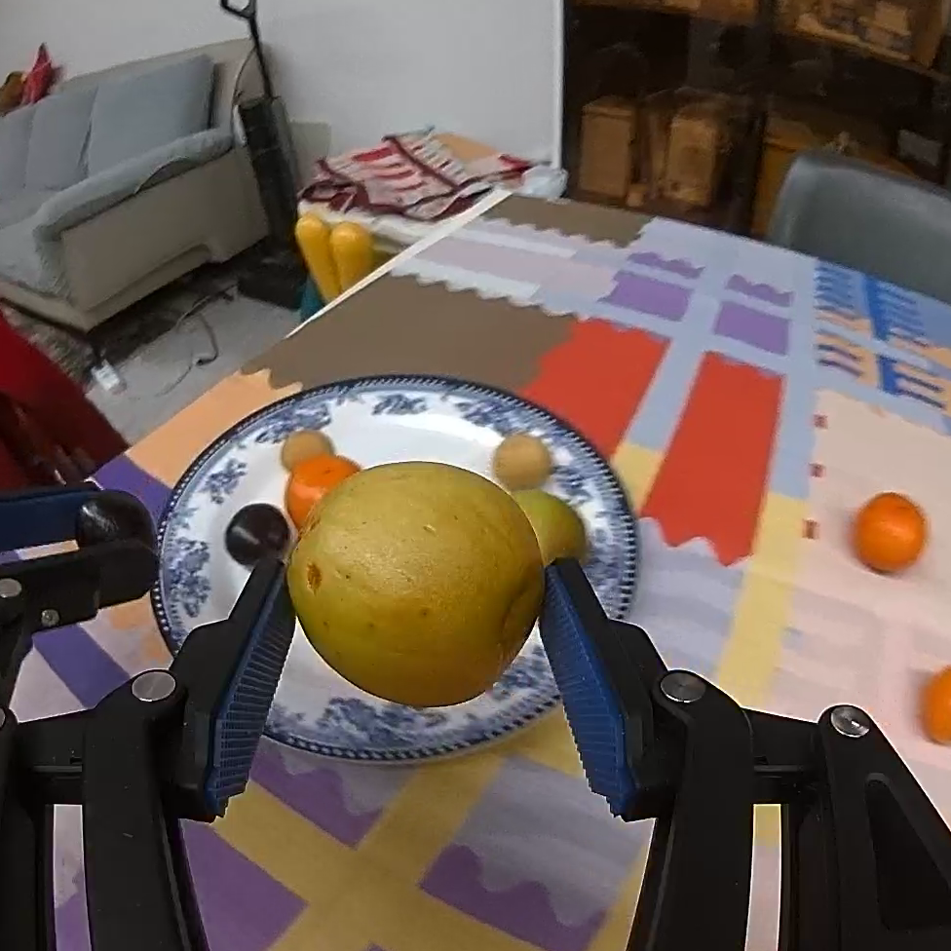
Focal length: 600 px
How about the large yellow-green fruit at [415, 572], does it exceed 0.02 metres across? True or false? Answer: True
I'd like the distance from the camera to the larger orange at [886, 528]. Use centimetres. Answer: 21.3
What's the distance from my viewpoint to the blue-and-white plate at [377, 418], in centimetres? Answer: 32.8
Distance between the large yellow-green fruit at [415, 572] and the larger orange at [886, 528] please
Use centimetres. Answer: 25.1
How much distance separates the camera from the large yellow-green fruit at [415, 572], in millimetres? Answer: 92
